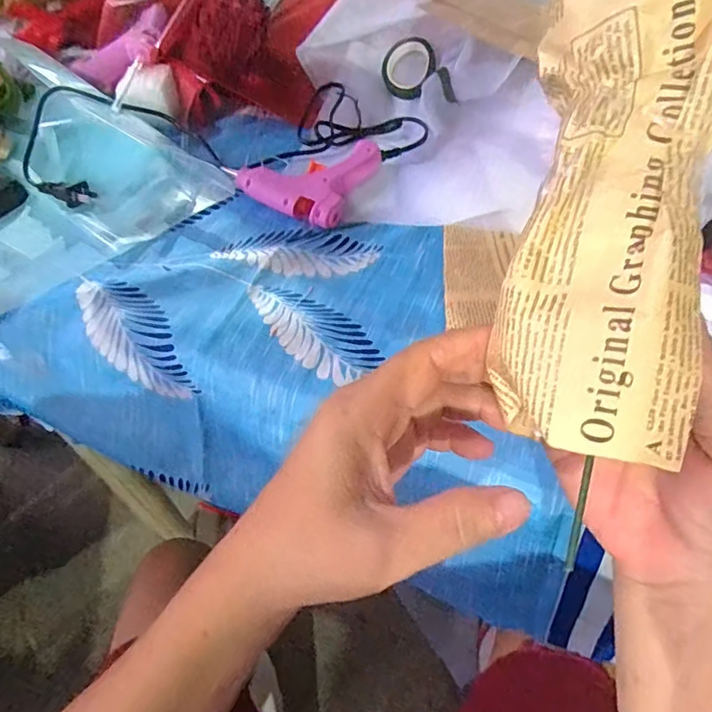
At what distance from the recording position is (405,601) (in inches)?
35.27

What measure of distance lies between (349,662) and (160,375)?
71.4 centimetres

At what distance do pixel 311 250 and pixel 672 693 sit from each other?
1.149 ft

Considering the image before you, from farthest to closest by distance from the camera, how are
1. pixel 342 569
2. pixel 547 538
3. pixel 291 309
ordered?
pixel 291 309 → pixel 547 538 → pixel 342 569

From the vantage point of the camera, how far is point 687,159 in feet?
0.535

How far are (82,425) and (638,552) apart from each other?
0.397 metres

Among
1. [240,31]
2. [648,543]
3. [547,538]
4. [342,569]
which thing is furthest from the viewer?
[240,31]

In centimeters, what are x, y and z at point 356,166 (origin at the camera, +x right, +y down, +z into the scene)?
(0.0, -16.9, 47.2)

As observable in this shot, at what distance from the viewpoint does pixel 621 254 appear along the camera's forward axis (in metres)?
0.165

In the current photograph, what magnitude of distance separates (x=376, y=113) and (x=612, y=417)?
476 mm

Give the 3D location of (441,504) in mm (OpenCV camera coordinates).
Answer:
(28, 49, 174)

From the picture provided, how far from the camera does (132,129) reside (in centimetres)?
49.8

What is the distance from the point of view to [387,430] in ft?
0.615

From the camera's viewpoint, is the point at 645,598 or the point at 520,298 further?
the point at 645,598

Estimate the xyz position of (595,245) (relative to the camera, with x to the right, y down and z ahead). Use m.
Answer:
(0.077, -0.036, 0.169)

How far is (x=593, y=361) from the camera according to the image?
15.8 cm

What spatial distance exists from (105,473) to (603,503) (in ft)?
2.361

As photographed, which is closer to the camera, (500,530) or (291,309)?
(500,530)

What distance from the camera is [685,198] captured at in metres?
0.160

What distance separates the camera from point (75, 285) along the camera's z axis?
0.410 m

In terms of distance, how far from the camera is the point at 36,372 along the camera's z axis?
40.8 centimetres

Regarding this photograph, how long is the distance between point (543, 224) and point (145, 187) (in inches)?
15.78
